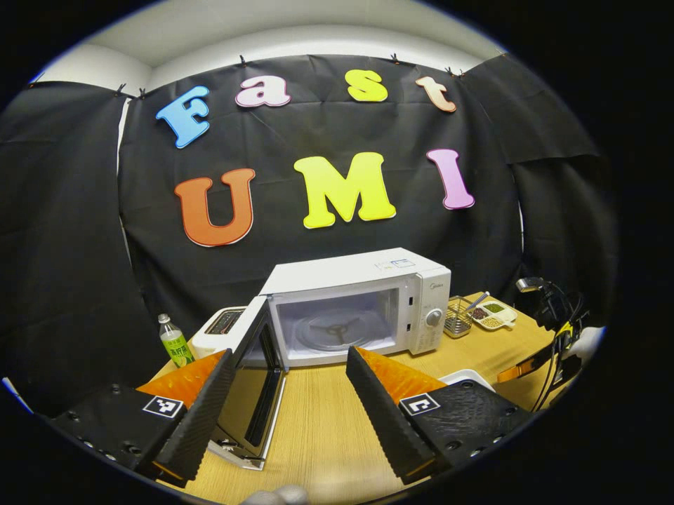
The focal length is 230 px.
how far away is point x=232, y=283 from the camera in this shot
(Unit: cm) 70.1 cm.
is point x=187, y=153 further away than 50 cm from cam Yes.
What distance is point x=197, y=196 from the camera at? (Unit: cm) 64.0 cm.
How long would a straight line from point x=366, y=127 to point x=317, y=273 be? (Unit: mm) 679 mm.
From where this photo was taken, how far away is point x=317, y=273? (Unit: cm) 50.7 cm.
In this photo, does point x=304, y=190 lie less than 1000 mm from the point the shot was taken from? Yes.
